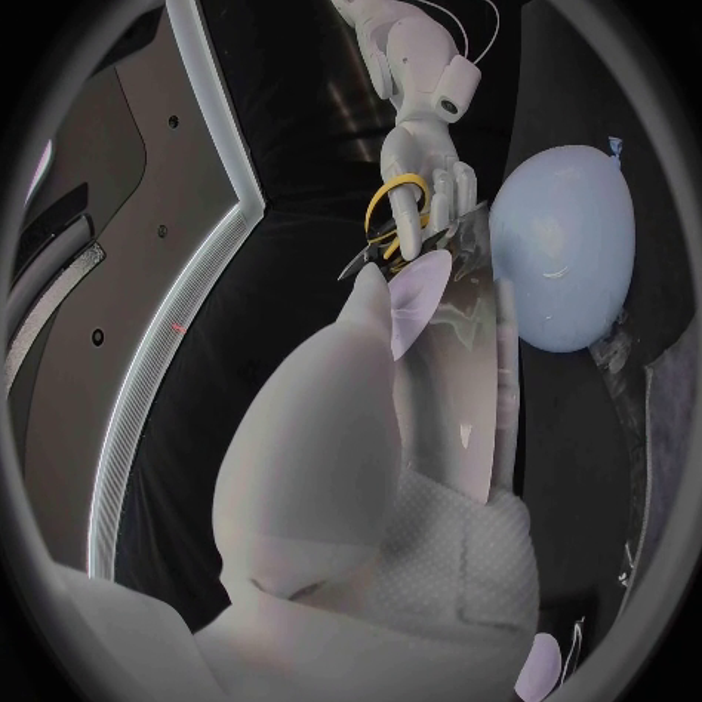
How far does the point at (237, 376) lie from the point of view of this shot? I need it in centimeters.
86.1cm
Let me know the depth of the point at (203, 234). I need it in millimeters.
1089mm
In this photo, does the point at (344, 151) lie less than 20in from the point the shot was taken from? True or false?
False
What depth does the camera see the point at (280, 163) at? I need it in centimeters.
119.6cm
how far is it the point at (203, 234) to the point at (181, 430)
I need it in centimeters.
103.2cm
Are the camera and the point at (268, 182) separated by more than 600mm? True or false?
True
